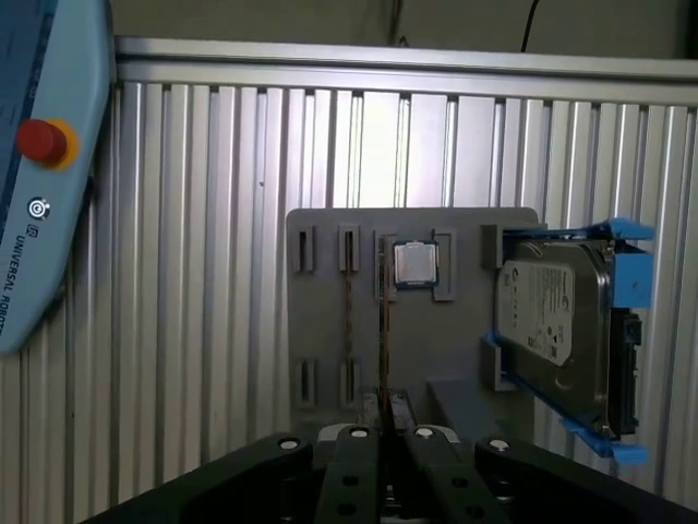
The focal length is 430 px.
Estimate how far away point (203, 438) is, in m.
0.368
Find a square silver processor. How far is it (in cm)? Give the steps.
Position in the image: (416, 257)
Opposite edges: (416, 241), (416, 285)
Span in the image = 285 - 241 = 44 px
Real span ≈ 3.5 cm
Distance = focal length × real span / span in the image = 430 × 3.5 / 44 = 34.2 cm
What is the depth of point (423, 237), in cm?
34.9
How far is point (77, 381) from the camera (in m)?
0.366
